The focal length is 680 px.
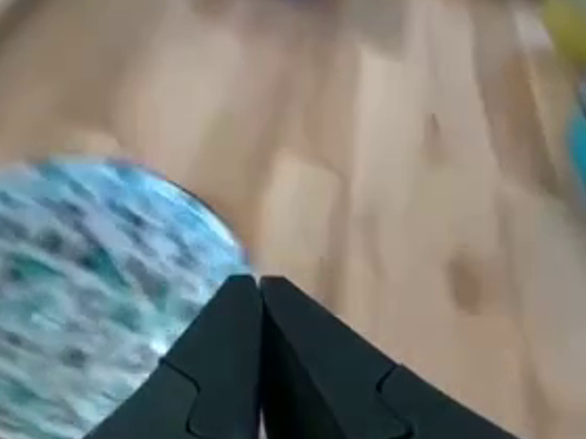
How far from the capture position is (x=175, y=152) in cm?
35.8

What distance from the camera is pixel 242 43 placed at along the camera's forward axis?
0.45 m

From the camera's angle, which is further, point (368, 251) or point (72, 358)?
point (368, 251)

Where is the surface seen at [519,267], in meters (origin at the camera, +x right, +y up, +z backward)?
(0.120, -0.026, -0.385)

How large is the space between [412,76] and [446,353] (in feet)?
0.74

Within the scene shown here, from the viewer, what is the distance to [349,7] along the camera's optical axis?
0.53 metres

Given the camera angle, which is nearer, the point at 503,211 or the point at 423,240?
the point at 423,240

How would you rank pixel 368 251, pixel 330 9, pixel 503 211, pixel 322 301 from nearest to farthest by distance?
pixel 322 301
pixel 368 251
pixel 503 211
pixel 330 9

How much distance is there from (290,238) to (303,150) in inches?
2.76

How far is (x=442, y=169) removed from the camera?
42.2 centimetres

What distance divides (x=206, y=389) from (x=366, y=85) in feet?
1.35

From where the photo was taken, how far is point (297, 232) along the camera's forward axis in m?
0.35

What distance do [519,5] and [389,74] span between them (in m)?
0.22

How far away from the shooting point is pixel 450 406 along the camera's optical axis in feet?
0.23

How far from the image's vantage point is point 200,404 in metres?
0.07

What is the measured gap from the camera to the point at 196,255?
25.9 centimetres

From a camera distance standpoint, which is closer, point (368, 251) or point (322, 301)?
point (322, 301)

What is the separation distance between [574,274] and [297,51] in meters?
0.22

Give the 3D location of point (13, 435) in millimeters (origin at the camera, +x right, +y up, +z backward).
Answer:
(-89, -69, -210)

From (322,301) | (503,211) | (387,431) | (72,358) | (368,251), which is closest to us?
(387,431)

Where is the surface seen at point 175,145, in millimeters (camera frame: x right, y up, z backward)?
(-64, 40, -362)

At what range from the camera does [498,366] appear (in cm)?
33.3

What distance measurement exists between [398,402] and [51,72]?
0.35m
